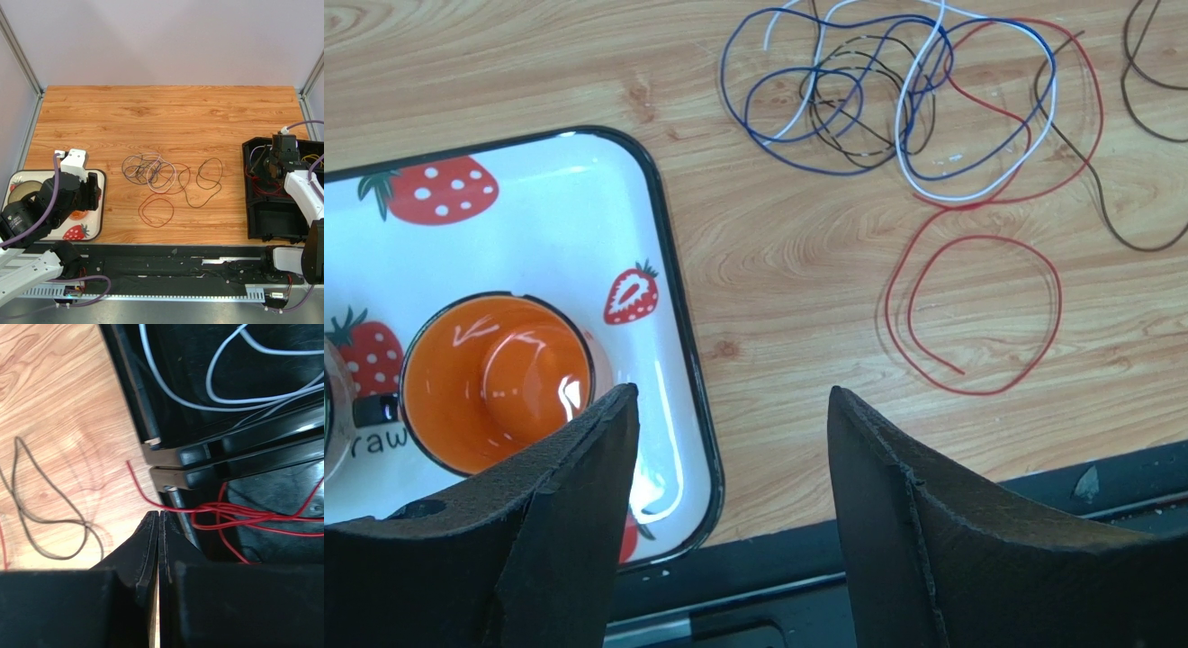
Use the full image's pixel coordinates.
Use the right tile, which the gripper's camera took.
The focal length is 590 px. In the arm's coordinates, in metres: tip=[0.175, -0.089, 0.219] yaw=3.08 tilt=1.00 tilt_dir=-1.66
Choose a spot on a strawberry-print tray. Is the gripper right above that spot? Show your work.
Strawberry-print tray: at (557, 216)
Where the gripper would land: (715, 402)
Gap right in the picture ≈ -0.100 m
Gap up in the picture ≈ 0.113 m
Picture right, in the arm's axes = (cos(yaw), sin(yaw)) = (cos(3.08), sin(3.08)) = (-0.998, 0.062)
Picture up, in the arm's axes = (-sin(yaw), cos(yaw)) = (-0.062, -0.998)
Move = gap right × picture right + gap up × picture up = -0.100 × (-0.998, 0.062) + 0.113 × (-0.062, -0.998) = (0.093, -0.119) m
New position = tip + move = (0.175, -0.089) + (0.093, -0.119) = (0.268, -0.208) m
Length of the move = √(0.093² + (-0.119)²) = 0.151 m
Lined up (within 0.02 m)? 0.151 ≥ 0.02, so no
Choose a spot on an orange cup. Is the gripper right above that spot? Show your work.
Orange cup: at (489, 378)
Where the gripper would land: (715, 402)
Gap right in the picture ≈ -0.134 m
Gap up in the picture ≈ 0.011 m
Picture right, in the arm's axes = (cos(yaw), sin(yaw)) = (cos(3.08), sin(3.08)) = (-0.998, 0.062)
Picture up, in the arm's axes = (-sin(yaw), cos(yaw)) = (-0.062, -0.998)
Move = gap right × picture right + gap up × picture up = -0.134 × (-0.998, 0.062) + 0.011 × (-0.062, -0.998) = (0.133, -0.019) m
New position = tip + move = (0.175, -0.089) + (0.133, -0.019) = (0.308, -0.108) m
Length of the move = √(0.133² + (-0.019)²) = 0.134 m
Lined up (within 0.02 m)? 0.134 ≥ 0.02, so no
